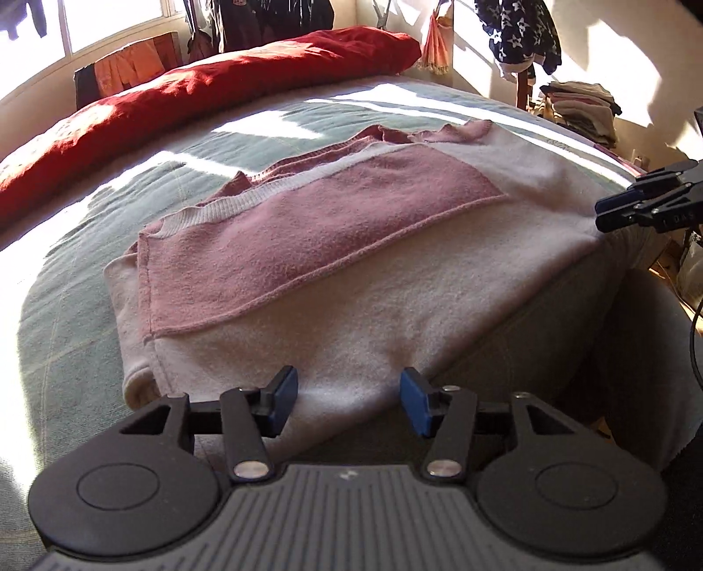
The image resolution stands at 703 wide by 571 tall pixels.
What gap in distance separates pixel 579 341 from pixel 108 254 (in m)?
0.47

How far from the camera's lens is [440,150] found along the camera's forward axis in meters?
0.32

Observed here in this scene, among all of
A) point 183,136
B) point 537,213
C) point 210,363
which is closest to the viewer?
point 210,363

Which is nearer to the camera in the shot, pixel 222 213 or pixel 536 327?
pixel 536 327

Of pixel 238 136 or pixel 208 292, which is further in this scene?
pixel 238 136

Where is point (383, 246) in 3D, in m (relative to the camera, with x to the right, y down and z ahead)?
(0.024, -0.034, 0.220)

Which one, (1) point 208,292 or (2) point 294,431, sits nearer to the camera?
(2) point 294,431

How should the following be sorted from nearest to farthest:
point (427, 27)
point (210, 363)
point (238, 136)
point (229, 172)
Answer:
point (210, 363), point (229, 172), point (238, 136), point (427, 27)

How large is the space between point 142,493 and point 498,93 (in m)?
2.07

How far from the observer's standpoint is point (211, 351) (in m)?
0.17

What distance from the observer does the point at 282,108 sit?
1.985 feet

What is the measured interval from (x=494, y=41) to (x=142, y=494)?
1404 millimetres

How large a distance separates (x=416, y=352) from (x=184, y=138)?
2.138ft

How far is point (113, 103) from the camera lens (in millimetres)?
587

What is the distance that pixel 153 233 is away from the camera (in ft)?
0.84

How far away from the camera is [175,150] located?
51.5 cm

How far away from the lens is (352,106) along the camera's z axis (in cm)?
56.6

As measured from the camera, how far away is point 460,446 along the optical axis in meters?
0.07

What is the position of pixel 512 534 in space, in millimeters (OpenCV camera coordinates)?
(27, 40, 39)

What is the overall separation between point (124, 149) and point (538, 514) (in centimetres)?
85.2

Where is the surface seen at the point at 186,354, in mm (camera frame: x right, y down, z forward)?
(-91, 32, 167)

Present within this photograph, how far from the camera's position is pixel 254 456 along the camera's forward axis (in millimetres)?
66

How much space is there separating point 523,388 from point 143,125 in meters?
0.83
